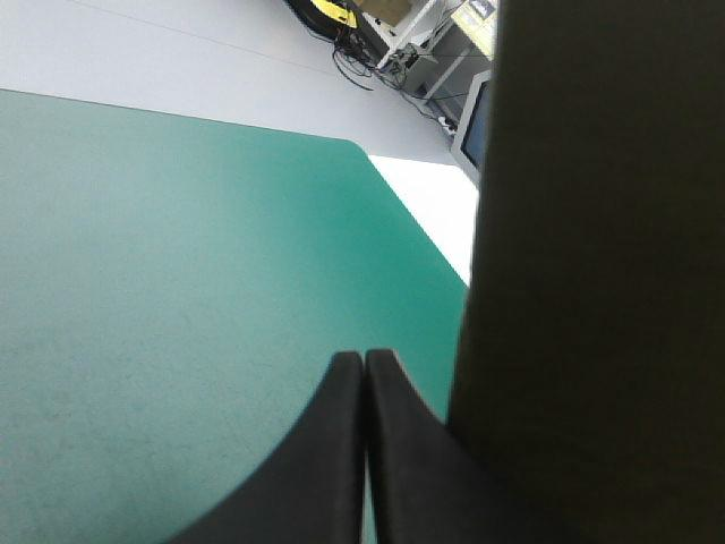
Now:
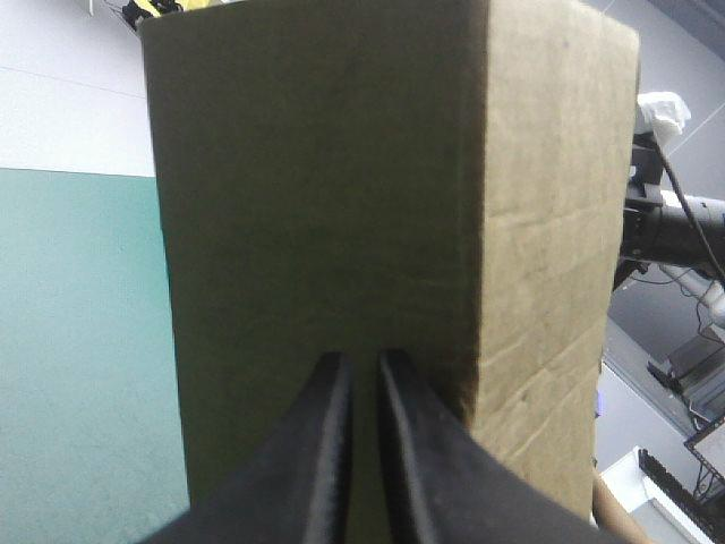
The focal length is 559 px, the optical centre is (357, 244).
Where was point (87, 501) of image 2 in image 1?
[264, 410]
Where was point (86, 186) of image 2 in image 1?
[254, 139]
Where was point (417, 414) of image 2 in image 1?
on the gripper
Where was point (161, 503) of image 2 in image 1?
hidden
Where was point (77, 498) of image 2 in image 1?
[256, 406]
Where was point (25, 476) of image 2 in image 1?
[217, 381]
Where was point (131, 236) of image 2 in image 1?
[291, 187]
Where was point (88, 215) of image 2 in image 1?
[257, 165]
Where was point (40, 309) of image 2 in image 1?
[223, 243]
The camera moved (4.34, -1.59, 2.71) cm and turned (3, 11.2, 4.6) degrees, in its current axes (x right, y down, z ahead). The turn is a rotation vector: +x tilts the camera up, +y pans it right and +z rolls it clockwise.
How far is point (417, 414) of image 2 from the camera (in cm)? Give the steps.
Match in image 1: it moves with the camera, so can't triangulate
Depth ≈ 8.8 cm
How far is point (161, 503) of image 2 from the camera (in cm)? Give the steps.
Match in image 1: hidden, so can't triangulate
Depth ≈ 46.1 cm
